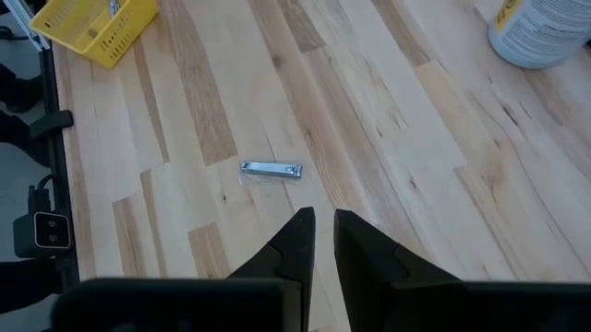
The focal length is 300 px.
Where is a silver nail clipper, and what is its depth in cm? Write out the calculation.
Location: (253, 167)
Edge pixels: (240, 166), (301, 171)
Apparent span = sqrt((301 - 240)^2 + (171 - 166)^2) = 61 px
Actual span ≈ 7.9 cm
Distance from the camera = focal length * actual span / apparent span = 300 * 7.9 / 61 = 38.9 cm
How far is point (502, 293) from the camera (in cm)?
3.5
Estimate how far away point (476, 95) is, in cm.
39.0
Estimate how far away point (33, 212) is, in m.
0.341
